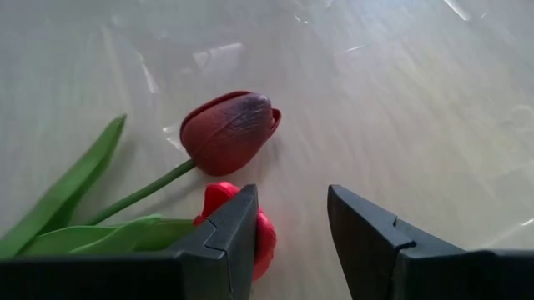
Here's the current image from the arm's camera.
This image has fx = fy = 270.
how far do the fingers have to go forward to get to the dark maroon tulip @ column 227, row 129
0.9 centimetres.
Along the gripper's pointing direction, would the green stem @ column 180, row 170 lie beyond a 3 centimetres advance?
No.
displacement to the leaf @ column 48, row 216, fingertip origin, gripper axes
Left: 10.5 centimetres, down: 1.0 centimetres, forward: 0.0 centimetres.
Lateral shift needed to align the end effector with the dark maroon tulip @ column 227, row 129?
Left: 2.8 centimetres.
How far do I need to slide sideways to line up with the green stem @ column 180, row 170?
Left: 5.2 centimetres.
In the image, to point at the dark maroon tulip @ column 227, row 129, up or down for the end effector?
Up.
